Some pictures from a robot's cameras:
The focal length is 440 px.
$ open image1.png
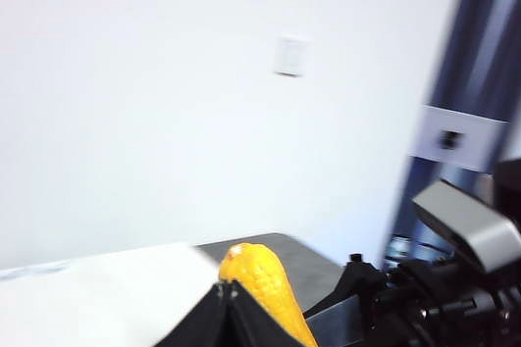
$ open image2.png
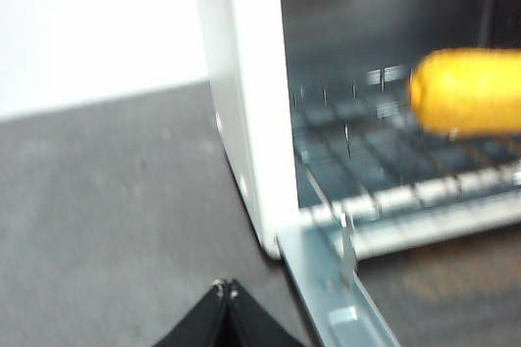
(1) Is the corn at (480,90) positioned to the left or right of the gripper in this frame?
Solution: right
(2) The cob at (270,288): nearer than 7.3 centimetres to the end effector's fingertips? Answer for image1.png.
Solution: yes
